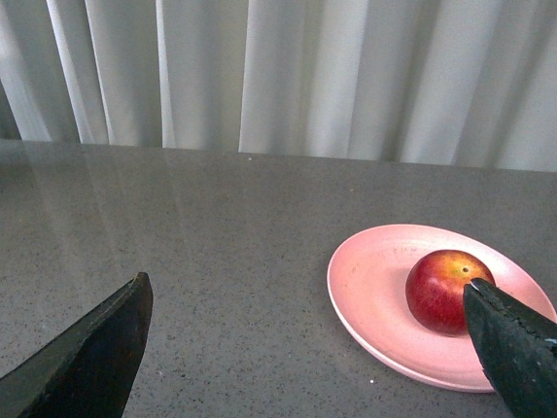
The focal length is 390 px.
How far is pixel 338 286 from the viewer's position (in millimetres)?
422

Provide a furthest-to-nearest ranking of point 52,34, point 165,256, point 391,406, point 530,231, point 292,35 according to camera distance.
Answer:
1. point 52,34
2. point 292,35
3. point 530,231
4. point 165,256
5. point 391,406

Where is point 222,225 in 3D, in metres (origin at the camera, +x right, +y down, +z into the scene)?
(-0.079, 0.022, 0.541)

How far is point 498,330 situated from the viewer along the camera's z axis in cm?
8.8

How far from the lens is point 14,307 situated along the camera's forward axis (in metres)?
0.404

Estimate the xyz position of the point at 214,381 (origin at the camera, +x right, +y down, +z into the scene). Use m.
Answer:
(-0.056, 0.151, 0.338)

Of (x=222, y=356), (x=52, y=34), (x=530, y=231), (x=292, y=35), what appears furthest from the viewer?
(x=52, y=34)

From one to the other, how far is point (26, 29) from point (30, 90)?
106mm

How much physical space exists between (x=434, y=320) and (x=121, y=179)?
20.65 inches

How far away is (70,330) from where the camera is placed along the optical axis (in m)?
0.076

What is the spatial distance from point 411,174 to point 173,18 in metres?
0.475

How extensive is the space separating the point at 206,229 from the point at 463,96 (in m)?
0.474

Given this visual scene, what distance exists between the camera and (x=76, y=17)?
0.627 m

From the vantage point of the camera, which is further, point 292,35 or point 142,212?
point 292,35

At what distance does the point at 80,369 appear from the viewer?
0.225 ft

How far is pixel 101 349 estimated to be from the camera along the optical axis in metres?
0.075

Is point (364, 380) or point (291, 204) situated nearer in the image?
point (364, 380)

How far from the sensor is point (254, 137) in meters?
0.725

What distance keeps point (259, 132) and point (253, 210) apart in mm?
204

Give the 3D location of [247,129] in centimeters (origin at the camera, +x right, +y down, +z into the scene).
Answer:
(-5.8, -14.6, 71.4)

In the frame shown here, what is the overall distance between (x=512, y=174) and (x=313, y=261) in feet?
1.502

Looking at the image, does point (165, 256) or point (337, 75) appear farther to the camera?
point (337, 75)

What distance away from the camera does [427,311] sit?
367 mm
